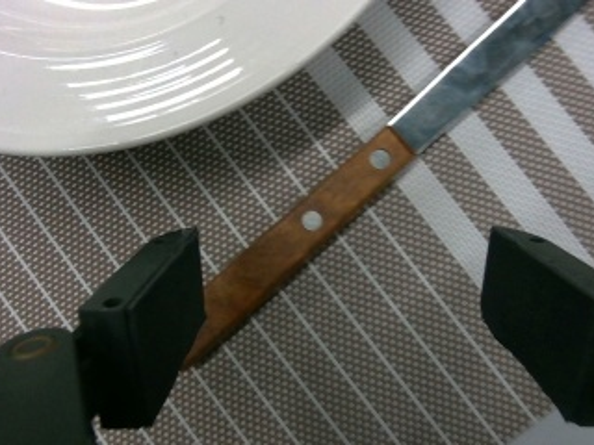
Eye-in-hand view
camera distance: point (578, 303) less than point (99, 254)? Yes or no? Yes
Estimate, in the real 3D scene, the distance from point (223, 388) to point (578, 303). Roughly 4.2 inches
I need to know if point (223, 388) is closer than 10 inches to the camera. Yes or no? Yes
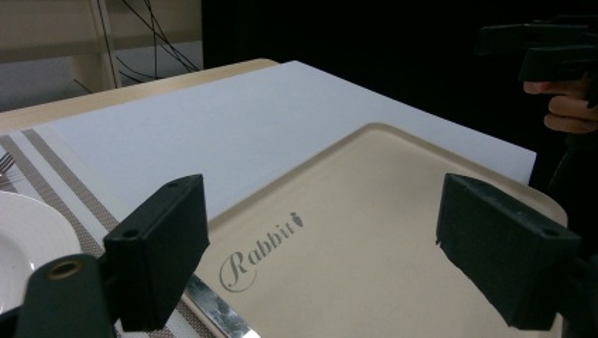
camera distance: point (460, 299) less than point (563, 273)? Yes or no? No
Estimate, in the real 3D scene, the distance from point (460, 299) to point (50, 34). Roughly 54.3 inches
I need to know if point (50, 34) is closer than 90 inches to the camera. Yes or no? Yes
